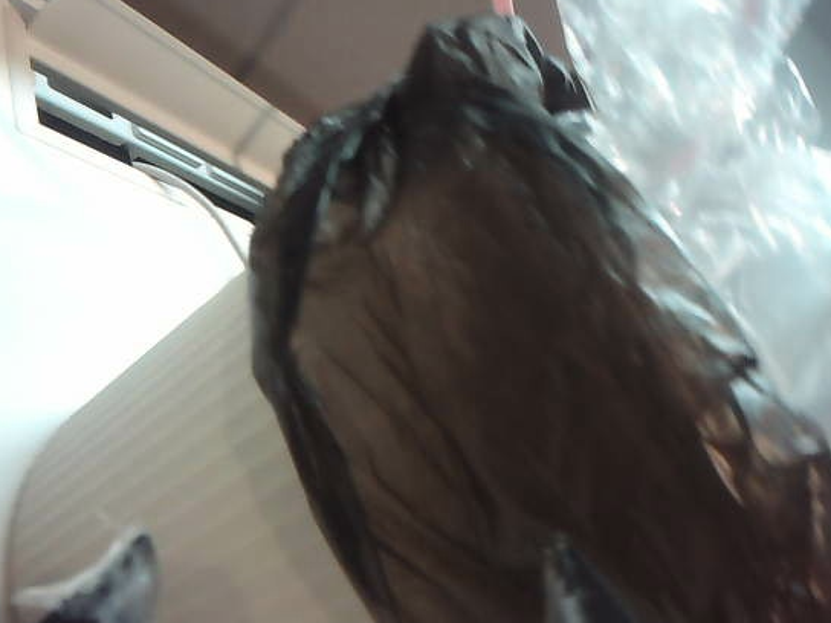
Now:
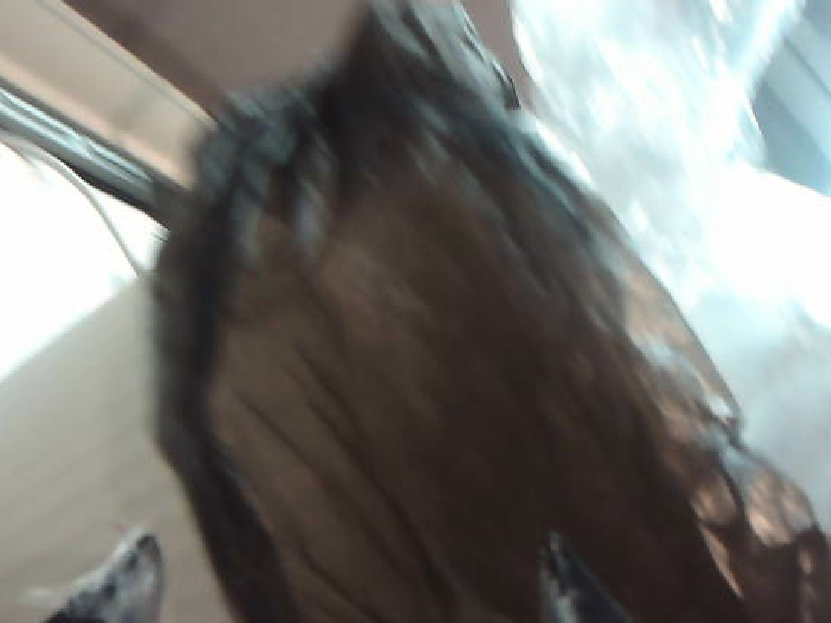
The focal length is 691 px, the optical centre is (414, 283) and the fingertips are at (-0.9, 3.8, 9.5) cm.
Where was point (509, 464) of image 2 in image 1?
[538, 394]
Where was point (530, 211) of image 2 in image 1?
[554, 187]
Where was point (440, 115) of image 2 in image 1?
[481, 113]
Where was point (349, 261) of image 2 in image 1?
[403, 235]
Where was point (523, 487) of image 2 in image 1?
[550, 412]
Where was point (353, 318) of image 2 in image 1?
[407, 279]
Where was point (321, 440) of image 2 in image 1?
[385, 379]
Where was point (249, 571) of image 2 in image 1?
[326, 477]
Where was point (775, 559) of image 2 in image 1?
[777, 475]
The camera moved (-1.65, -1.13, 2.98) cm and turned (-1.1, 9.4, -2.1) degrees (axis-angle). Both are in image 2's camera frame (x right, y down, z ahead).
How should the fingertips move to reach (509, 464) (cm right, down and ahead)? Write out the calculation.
Match in image 1: (538, 394)
Lens distortion: small
Without the rotation = (538, 394) rotated by (1.1, -9.4, 2.1) degrees = (419, 381)
Parallax in x = 419 - 509 = -90 px
Pixels from centre = 419 - 414 = 5 px
Depth = (focal length * move right - pixels from centre * move ahead) / parallax = (691 * (-1.65) - 5 * 2.98) / (-90) = (-1140.15 - 14.9) / (-90) = -1155.05 / (-90) = 12.8 cm
Right of the camera = (x - centre x) * depth / focal length = (509 - 414) * 12.8 / 691 = 1.8 cm
Down from the camera = (y - centre y) * depth / focal length = (464 - 283) * 12.8 / 691 = 3.4 cm
Offset = (right, down, depth) - fingertips = (1.8, 3.4, 12.8) - (-0.9, 3.8, 9.5) = (2.7, -0.4, 3.3) cm
Between the fingers? no
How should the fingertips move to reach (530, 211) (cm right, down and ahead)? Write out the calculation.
Match in image 1: (554, 187)
Lens distortion: small
Without the rotation = (554, 187) rotated by (1.1, -9.4, 2.1) degrees = (443, 179)
Parallax in x = 443 - 530 = -87 px
Pixels from centre = 443 - 414 = 29 px
Depth = (focal length * move right - pixels from centre * move ahead) / parallax = (691 * (-1.65) - 29 * 2.98) / (-87) = (-1140.15 - 86.42) / (-87) = -1226.57 / (-87) = 14.1 cm
Right of the camera = (x - centre x) * depth / focal length = (530 - 414) * 14.1 / 691 = 2.4 cm
Down from the camera = (y - centre y) * depth / focal length = (211 - 283) * 14.1 / 691 = -1.5 cm
Offset = (right, down, depth) - fingertips = (2.4, -1.5, 14.1) - (-0.9, 3.8, 9.5) = (3.3, -5.3, 4.6) cm
Between the fingers? no
